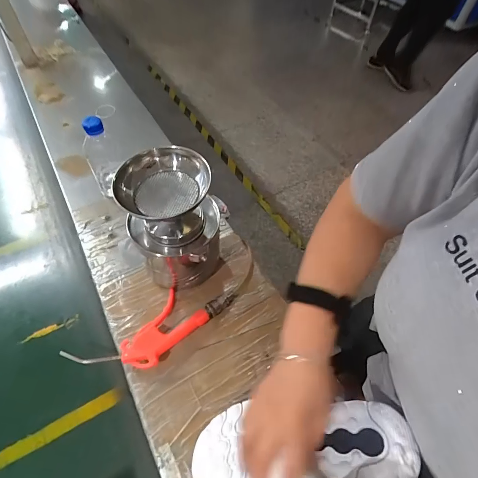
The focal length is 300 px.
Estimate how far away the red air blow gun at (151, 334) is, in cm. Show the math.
Edge pixels: (59, 354), (236, 293)
Physical size: about 28.8 cm
Apparent size = sqrt((236 - 59)^2 + (354 - 293)^2) = 187 px
Depth = focal length * physical size / apparent size = 300 * 28.8 / 187 = 46.2 cm
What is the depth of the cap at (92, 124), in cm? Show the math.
Edge pixels: (81, 126), (103, 126)
Physical size: about 3.7 cm
Apparent size = 103 - 81 = 22 px
Depth = focal length * physical size / apparent size = 300 * 3.7 / 22 = 50.5 cm
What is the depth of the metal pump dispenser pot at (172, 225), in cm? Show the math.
Edge pixels: (168, 145), (168, 288)
Physical size: about 21.8 cm
Apparent size = 288 - 145 = 143 px
Depth = focal length * physical size / apparent size = 300 * 21.8 / 143 = 45.7 cm
